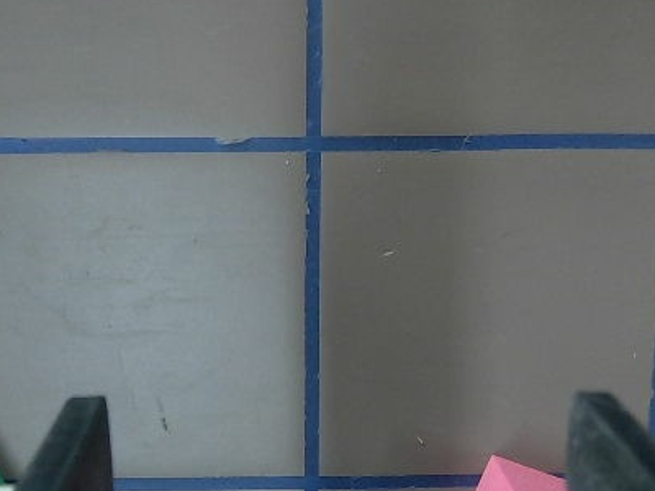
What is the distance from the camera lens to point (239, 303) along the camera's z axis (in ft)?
1.682

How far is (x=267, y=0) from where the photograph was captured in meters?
0.477

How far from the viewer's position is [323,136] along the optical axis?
496mm

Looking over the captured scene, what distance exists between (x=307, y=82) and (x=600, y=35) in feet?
0.620

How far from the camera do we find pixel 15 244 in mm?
496

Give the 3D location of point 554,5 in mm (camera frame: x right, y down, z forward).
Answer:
(143, -152, 489)

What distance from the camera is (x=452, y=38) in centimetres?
48.9

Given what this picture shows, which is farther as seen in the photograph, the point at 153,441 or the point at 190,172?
the point at 153,441

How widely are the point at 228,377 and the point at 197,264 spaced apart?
8.1 cm

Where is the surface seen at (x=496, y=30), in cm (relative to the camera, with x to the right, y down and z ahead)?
(10.7, -13.7, 49.0)

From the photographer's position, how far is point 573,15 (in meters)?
0.491

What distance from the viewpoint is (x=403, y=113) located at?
19.53 inches

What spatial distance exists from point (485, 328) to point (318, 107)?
0.612ft

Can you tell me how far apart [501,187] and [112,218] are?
0.842 ft

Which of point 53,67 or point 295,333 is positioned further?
point 295,333

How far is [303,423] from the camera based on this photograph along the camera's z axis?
53.1 centimetres

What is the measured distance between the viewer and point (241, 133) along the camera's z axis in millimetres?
492

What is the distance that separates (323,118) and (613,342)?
24.9 centimetres

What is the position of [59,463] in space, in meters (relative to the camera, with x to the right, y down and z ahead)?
(-0.041, 0.033, 0.115)

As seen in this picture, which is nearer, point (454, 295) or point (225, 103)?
point (225, 103)

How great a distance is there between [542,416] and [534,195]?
0.154 m
